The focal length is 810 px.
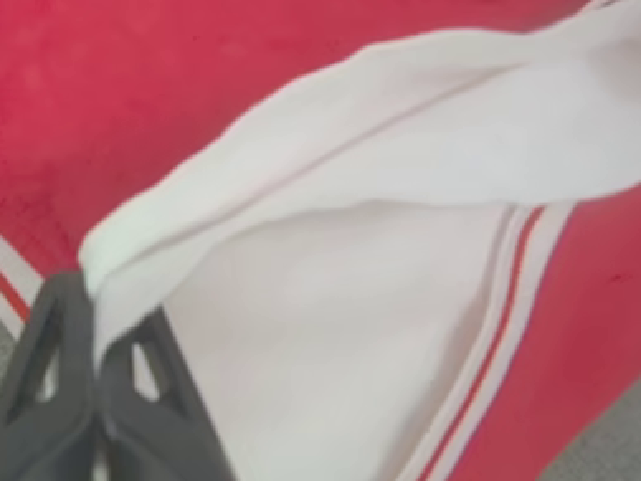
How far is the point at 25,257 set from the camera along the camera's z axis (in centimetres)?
20.5

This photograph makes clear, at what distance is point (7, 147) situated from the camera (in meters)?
0.208

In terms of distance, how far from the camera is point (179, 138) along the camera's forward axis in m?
0.220

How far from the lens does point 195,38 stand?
228 millimetres

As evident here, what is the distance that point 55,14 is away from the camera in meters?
0.223

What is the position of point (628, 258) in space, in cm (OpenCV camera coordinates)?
(7.3, 0.4, 22.3)

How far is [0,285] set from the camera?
20.3 cm

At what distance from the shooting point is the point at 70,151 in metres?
0.213

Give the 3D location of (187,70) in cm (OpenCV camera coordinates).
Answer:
(-3.7, -4.8, 22.5)

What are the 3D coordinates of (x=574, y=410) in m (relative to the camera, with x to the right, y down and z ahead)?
(0.059, 0.040, 0.222)

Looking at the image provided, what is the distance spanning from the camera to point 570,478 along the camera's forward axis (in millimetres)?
223

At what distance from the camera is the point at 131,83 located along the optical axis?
0.221 meters
